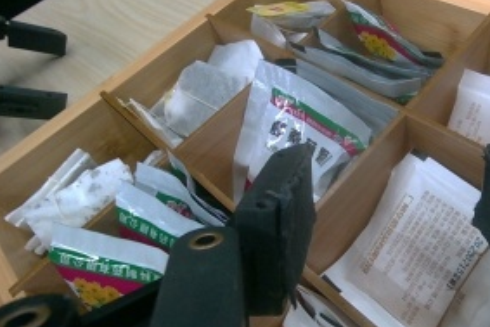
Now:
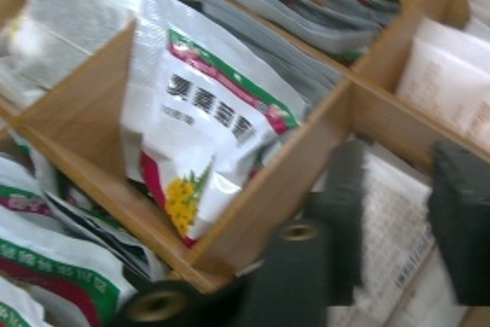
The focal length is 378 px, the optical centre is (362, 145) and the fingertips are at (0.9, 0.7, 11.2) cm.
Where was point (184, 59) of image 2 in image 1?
[282, 108]
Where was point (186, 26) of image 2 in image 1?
[284, 85]
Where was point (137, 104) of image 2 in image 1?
[246, 144]
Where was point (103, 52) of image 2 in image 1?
[226, 107]
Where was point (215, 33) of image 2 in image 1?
[305, 87]
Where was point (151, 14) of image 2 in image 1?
[261, 78]
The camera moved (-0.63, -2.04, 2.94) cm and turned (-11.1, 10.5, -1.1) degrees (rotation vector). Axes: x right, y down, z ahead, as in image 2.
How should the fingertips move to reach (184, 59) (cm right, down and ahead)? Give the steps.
Match in image 1: (282, 108)
Lens distortion: small
Without the rotation = (282, 108) rotated by (11.1, -10.5, 1.1) degrees = (202, 24)
Shift in y = 24 - 59 = -35 px
Pixels from centre = 24 - 145 = -121 px
Depth = (focal length * move down - pixels from centre * move ahead) / shift = (378 * (-2.04) - (-121) * 2.94) / (-35) = (-771.12 - (-355.74)) / (-35) = -415.38 / (-35) = 11.9 cm
Right of the camera = (x - centre x) * depth / focal length = (184 - 362) * 11.9 / 378 = -5.6 cm
Down from the camera = (y - centre y) * depth / focal length = (59 - 145) * 11.9 / 378 = -2.7 cm
From the fingertips = (right, down, depth) - fingertips = (-5.6, -2.7, 11.9) - (0.9, 0.7, 11.2) = (-6.5, -3.4, 0.7) cm
Between the fingers? no
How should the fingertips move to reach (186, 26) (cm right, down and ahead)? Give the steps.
Match in image 1: (284, 85)
Lens distortion: small
Without the rotation = (284, 85) rotated by (11.1, -10.5, 1.1) degrees = (203, -2)
Shift in y = -2 - 26 = -28 px
Pixels from centre = -2 - 145 = -147 px
Depth = (focal length * move down - pixels from centre * move ahead) / shift = (378 * (-2.04) - (-147) * 2.94) / (-28) = (-771.12 - (-432.18)) / (-28) = -338.94 / (-28) = 12.1 cm
Right of the camera = (x - centre x) * depth / focal length = (186 - 362) * 12.1 / 378 = -5.6 cm
Down from the camera = (y - centre y) * depth / focal length = (26 - 145) * 12.1 / 378 = -3.8 cm
From the fingertips = (right, down, depth) - fingertips = (-5.6, -3.8, 12.1) - (0.9, 0.7, 11.2) = (-6.5, -4.5, 0.9) cm
Between the fingers? no
